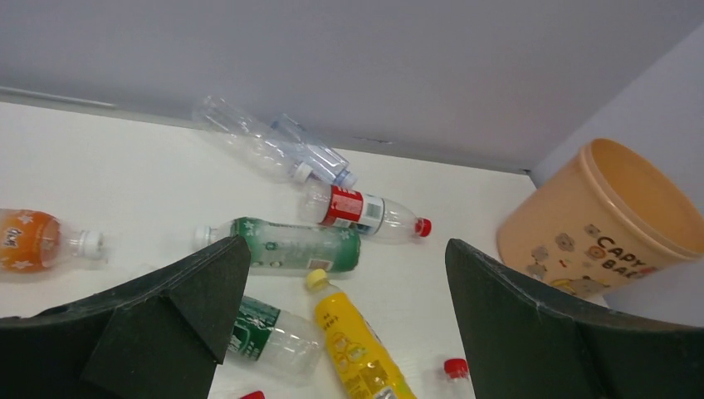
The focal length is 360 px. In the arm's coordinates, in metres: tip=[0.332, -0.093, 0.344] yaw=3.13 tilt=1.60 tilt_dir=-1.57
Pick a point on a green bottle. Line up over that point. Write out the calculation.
Green bottle: pixel (291, 246)
Going straight down, the gripper lands: below the picture
Gap right in the picture ≈ 0.026 m
Gap up in the picture ≈ 0.179 m
Picture right, in the arm's axes = (cos(yaw), sin(yaw)) = (cos(3.13), sin(3.13)) = (-1.000, 0.012)
Picture up, in the arm's axes = (-sin(yaw), cos(yaw)) = (-0.012, -1.000)
Move = gap right × picture right + gap up × picture up = 0.026 × (-1.000, 0.012) + 0.179 × (-0.012, -1.000) = (-0.028, -0.179) m
New position = tip + move = (0.332, -0.093) + (-0.028, -0.179) = (0.304, -0.272) m
Distance to move = √((-0.028)² + (-0.179)²) = 0.181 m
Lined up already (within 0.02 m)? 0.181 ≥ 0.02, so no
